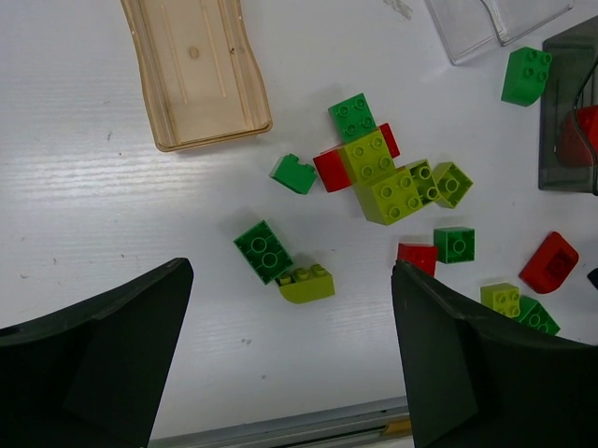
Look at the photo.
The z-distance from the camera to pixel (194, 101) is 30.3 cm.
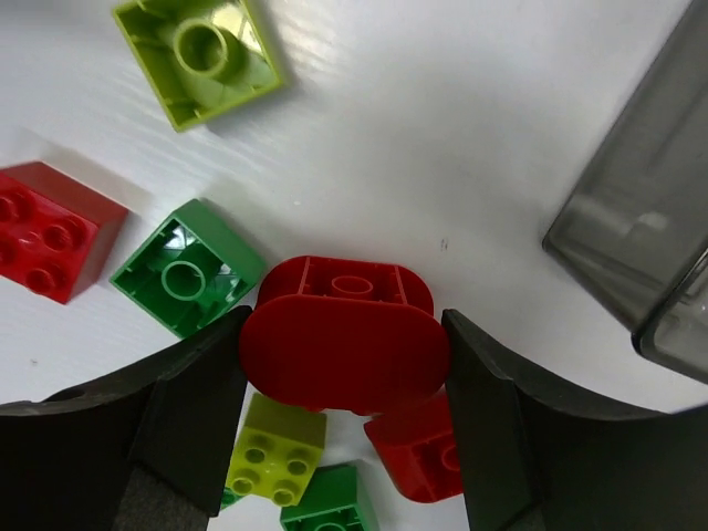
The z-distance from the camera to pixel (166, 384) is 8.3 cm.
